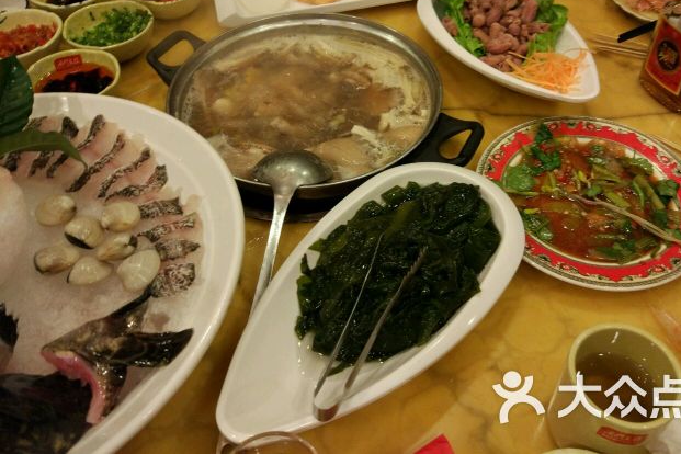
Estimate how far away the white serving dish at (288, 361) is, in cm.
52.3
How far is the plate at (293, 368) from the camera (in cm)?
52.3
